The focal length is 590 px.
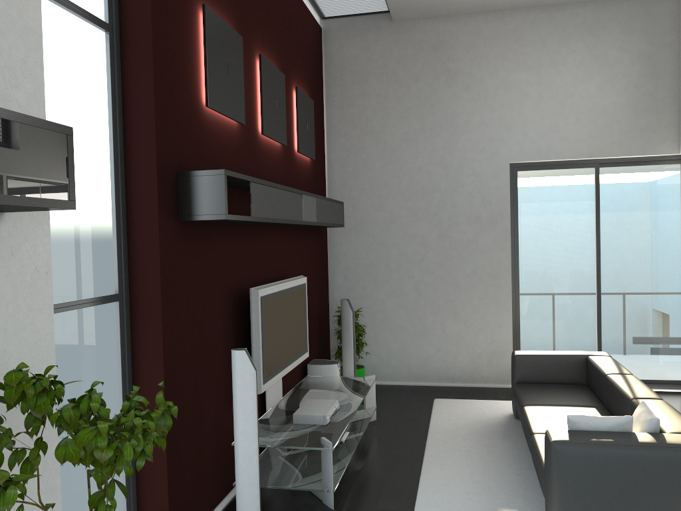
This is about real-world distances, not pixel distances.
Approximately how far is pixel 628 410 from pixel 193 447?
3040mm

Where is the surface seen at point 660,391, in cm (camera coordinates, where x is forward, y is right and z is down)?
(676, 366, 156)

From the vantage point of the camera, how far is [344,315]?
6.57 meters

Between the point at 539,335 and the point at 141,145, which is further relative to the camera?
the point at 539,335

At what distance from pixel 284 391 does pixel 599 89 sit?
4.90 m

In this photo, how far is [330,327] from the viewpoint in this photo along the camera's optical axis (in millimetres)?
7541

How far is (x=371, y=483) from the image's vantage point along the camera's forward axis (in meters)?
4.44

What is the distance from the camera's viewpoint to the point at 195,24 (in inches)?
153

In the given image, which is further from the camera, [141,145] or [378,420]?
[378,420]

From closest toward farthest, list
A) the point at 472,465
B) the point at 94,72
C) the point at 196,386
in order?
the point at 94,72 < the point at 196,386 < the point at 472,465

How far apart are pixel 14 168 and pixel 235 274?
8.62 ft

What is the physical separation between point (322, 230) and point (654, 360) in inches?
165

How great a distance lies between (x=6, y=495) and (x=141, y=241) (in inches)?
88.1

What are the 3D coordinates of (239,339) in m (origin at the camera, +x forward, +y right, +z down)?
(4.52, -0.77, 0.65)

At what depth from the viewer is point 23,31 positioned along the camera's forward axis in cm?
234

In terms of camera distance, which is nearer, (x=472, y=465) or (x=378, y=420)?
(x=472, y=465)

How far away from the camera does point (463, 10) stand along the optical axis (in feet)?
22.8

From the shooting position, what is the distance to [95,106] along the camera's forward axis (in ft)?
10.3

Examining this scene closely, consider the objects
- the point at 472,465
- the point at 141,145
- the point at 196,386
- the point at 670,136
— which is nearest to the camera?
the point at 141,145

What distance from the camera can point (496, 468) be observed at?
4.63 metres

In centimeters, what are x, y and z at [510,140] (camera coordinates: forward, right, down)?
(702, 202, -137)

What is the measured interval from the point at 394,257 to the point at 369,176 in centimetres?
106

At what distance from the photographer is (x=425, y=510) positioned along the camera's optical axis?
3960mm
